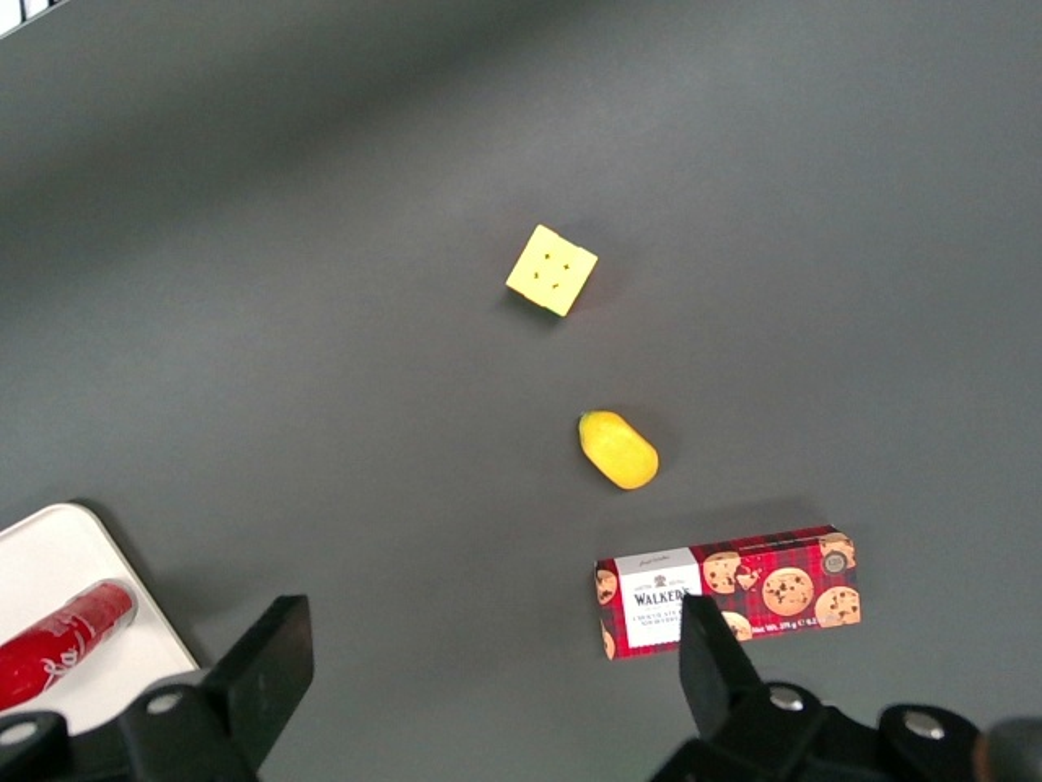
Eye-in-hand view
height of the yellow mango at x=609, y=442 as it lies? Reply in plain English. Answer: As it sits, the yellow mango at x=609, y=442 is 0.050 meters tall.
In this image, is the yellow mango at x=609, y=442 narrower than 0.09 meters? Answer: yes
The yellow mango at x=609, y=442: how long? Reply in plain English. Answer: The overall length of the yellow mango at x=609, y=442 works out to 0.084 meters.
